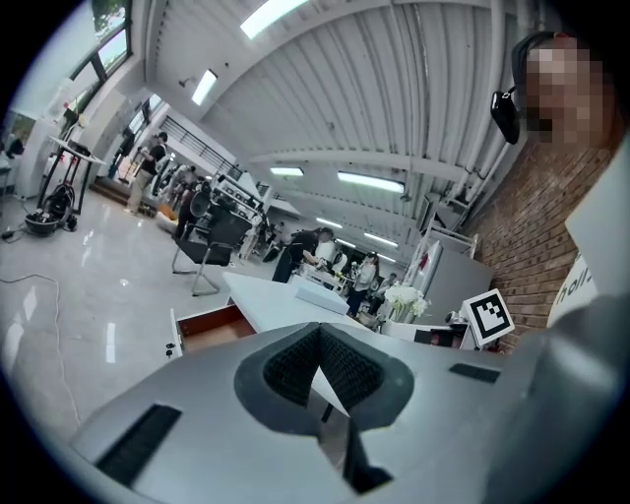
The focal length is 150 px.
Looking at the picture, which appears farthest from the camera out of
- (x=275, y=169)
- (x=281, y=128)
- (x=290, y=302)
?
(x=275, y=169)

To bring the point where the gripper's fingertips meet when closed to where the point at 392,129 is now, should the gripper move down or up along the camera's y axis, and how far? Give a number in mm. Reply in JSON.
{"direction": "up", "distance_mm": 1667}

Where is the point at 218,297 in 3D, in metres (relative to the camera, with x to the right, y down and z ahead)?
(-1.189, 0.579, 1.543)

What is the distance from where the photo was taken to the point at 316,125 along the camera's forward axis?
2085mm

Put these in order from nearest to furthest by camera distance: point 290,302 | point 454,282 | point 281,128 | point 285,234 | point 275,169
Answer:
point 290,302, point 454,282, point 281,128, point 275,169, point 285,234

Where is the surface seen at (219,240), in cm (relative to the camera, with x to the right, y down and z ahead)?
(-118.5, -10.5, 160.2)

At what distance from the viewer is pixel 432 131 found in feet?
4.101

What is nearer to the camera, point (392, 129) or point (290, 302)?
point (290, 302)

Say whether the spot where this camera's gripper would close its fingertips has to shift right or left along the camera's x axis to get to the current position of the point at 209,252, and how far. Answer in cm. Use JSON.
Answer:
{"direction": "left", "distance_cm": 106.5}

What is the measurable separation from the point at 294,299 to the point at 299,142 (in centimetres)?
317.9

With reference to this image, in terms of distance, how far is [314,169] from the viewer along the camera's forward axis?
11.395 ft

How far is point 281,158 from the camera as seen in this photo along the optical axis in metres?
3.298

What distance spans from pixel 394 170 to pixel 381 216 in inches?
68.90

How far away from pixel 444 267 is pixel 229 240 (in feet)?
7.000

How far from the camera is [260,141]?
3072 mm

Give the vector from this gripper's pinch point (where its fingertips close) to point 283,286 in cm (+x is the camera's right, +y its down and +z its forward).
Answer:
(-19.5, 15.6, 69.3)

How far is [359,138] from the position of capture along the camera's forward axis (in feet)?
6.507

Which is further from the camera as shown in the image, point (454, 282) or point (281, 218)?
point (281, 218)

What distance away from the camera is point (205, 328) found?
0.506 m

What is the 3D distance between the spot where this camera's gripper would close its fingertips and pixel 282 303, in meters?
0.528

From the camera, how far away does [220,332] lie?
532mm

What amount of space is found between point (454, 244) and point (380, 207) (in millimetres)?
2524

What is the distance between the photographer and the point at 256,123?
247.4cm

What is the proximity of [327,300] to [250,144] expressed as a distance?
4424 mm

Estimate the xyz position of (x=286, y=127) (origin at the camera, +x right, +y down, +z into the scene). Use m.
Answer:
(-0.590, -2.342, 2.365)

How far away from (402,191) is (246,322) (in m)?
2.574

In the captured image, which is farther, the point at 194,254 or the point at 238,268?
the point at 238,268
